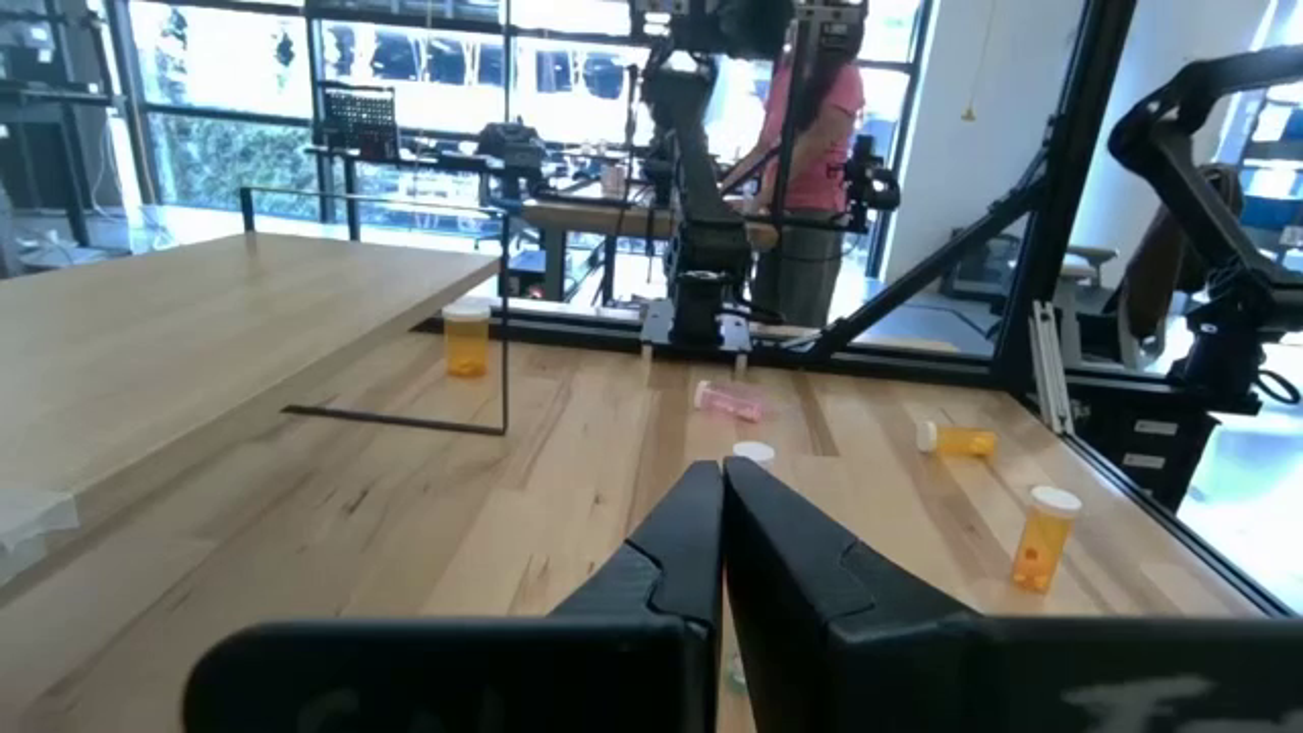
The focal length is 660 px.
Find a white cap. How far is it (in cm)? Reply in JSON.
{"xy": [1055, 501], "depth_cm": 38.5}
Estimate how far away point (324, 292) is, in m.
0.354
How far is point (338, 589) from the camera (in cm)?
35.3
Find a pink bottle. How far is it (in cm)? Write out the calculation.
Location: (721, 398)
Edge pixels: (695, 391), (762, 408)
Size in pixels = √((762 − 695)² + (408 − 391)²) = 69 px
Actual size ≈ 6.8 cm
Depth = focal length × actual size / size in pixels = 660 × 6.8 / 69 = 65.0 cm
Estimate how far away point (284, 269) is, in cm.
38.9
